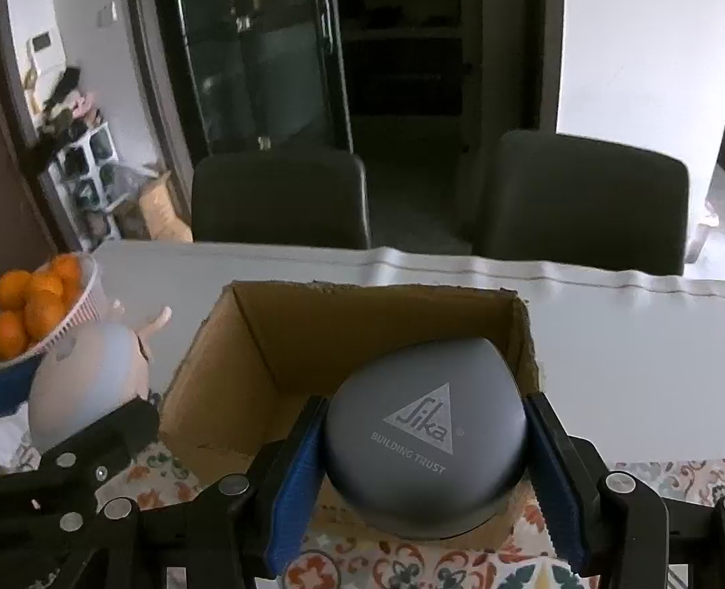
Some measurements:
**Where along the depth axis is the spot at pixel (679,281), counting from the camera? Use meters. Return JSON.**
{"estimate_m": 0.460}

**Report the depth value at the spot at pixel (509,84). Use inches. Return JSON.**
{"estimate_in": 49.9}

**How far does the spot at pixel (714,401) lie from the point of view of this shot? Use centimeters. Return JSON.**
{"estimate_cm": 31.8}

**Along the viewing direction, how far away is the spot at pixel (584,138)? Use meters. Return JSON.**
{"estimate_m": 0.607}

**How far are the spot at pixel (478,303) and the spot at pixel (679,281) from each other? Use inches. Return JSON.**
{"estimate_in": 15.7}

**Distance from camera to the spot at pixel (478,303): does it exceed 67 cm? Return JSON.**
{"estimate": false}

